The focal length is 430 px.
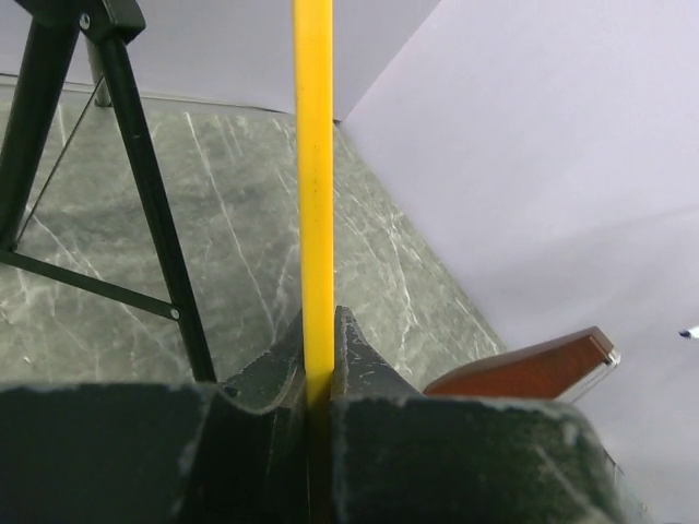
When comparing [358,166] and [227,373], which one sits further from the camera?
[358,166]

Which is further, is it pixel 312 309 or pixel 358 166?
pixel 358 166

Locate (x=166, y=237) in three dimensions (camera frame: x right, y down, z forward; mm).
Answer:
(-98, -15, 230)

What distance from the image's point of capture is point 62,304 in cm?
31.5

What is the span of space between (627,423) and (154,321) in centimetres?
72.7

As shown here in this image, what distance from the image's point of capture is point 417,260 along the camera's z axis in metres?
0.698

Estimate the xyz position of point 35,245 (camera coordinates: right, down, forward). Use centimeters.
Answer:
(-24.2, -1.5, 32.7)

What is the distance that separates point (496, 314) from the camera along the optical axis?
0.746 m

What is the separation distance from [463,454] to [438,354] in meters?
0.574

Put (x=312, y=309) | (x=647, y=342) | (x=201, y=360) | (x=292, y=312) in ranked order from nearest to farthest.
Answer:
(x=312, y=309) → (x=201, y=360) → (x=292, y=312) → (x=647, y=342)

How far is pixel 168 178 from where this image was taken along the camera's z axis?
456mm

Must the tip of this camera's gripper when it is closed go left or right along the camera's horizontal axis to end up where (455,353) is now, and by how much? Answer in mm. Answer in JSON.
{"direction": "right", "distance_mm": 160}

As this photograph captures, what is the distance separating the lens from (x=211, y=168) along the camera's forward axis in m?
0.509

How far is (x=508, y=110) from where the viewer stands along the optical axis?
674 millimetres

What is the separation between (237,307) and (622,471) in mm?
704

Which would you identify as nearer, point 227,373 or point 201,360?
point 201,360

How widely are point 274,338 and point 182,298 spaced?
0.188 metres

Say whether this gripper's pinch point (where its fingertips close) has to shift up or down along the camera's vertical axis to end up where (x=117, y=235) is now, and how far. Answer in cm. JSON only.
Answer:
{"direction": "up", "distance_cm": 4.4}

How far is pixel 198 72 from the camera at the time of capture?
0.546 meters

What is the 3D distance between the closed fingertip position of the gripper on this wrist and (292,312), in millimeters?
313

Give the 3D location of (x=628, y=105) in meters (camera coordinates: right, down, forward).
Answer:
(0.391, -0.222, 0.589)

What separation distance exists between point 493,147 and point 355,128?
27.0cm

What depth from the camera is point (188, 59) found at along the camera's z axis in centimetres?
51.9

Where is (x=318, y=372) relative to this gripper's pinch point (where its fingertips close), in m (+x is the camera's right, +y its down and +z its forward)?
(0.000, 0.005, -0.060)

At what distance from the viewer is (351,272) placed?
56.4cm

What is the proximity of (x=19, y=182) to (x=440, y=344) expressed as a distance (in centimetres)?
50.4

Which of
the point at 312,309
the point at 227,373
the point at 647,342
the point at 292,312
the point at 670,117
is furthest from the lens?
the point at 647,342
